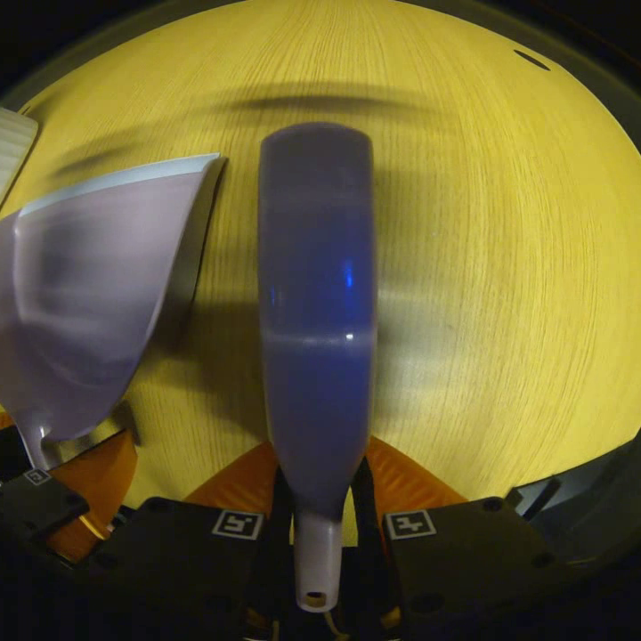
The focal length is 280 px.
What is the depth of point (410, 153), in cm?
11.5
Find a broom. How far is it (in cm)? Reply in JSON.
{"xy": [317, 294], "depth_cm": 7.9}
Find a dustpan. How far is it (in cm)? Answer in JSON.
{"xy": [85, 294], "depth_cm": 13.3}
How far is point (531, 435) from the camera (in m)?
0.149
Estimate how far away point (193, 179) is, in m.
0.121
